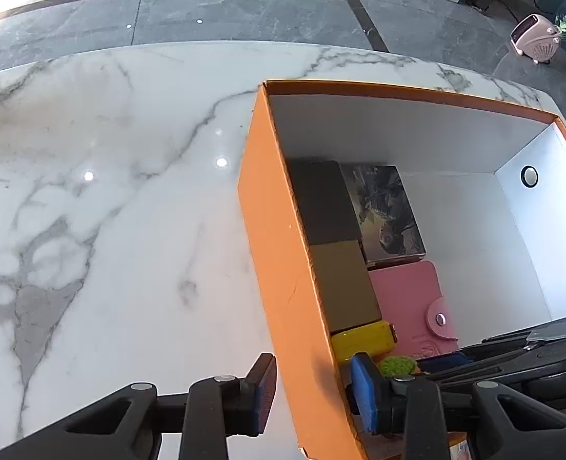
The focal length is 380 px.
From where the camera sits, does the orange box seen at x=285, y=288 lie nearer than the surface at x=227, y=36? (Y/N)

Y

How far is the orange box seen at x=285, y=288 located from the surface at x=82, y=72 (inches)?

around 12.7 inches

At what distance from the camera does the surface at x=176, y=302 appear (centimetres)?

around 26.3 centimetres

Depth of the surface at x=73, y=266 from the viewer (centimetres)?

around 25.7 centimetres

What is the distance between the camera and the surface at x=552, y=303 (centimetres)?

around 32.3 centimetres

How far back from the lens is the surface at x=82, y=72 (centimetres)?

around 34.0 centimetres

